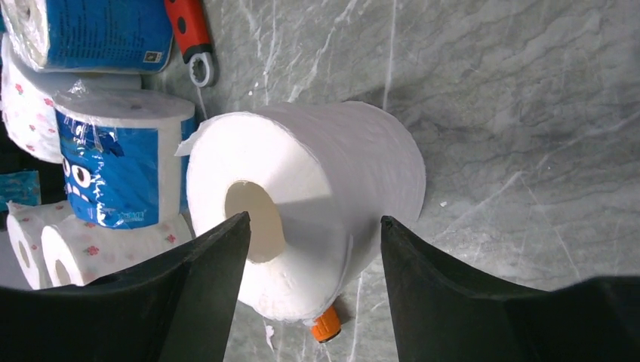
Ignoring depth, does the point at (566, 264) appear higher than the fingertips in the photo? No.
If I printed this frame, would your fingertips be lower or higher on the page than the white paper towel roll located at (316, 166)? In the frame, the fingertips appear lower than the white paper towel roll located at (316, 166).
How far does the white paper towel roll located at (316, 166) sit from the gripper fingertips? About 1.4 inches straight-line.
